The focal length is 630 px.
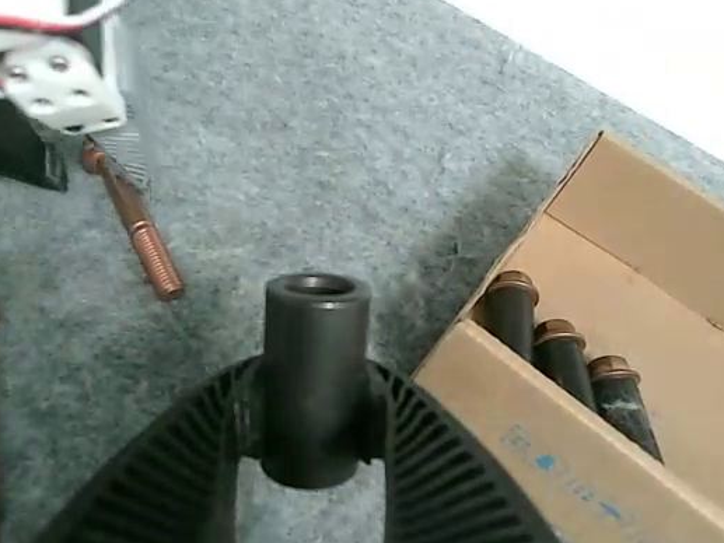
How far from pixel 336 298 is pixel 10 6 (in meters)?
0.095

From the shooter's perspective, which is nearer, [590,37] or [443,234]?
[443,234]

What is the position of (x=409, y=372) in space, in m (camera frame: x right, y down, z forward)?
(0.017, 0.035, 0.222)

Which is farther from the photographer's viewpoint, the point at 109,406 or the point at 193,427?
the point at 109,406

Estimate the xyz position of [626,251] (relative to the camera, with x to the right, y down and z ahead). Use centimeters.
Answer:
(12.1, -0.9, 29.2)

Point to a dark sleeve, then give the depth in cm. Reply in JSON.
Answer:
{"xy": [317, 339], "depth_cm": 11.3}

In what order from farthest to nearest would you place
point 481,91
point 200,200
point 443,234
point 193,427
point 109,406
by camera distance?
1. point 481,91
2. point 443,234
3. point 200,200
4. point 109,406
5. point 193,427

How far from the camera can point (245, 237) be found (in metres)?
0.236

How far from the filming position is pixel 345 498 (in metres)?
0.188

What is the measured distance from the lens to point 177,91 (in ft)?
0.893

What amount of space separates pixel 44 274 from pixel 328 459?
0.132 metres

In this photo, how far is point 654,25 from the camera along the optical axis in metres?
0.366

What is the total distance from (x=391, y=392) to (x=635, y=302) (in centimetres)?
20.1

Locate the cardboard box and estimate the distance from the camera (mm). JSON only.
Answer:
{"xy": [609, 470], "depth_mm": 174}

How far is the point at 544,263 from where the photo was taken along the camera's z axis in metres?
0.280

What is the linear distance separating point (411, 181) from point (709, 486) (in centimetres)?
16.6

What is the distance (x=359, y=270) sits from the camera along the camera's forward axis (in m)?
0.243

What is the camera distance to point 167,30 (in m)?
0.295

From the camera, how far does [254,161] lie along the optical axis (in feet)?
0.860
